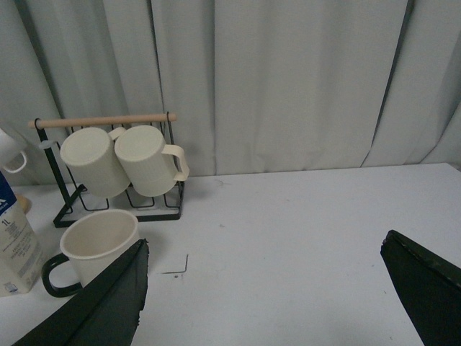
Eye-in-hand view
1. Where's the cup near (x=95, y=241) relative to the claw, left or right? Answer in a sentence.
To grasp the cup near (x=95, y=241), the jaws have to slide left.
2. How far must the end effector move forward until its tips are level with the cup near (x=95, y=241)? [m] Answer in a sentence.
The gripper's remaining advance to be level with the cup near (x=95, y=241) is 0.228 m.
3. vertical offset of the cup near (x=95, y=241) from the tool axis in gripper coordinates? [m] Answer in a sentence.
The TCP, moving up or down in gripper coordinates to center on the cup near (x=95, y=241), needs to go 0.212 m down.
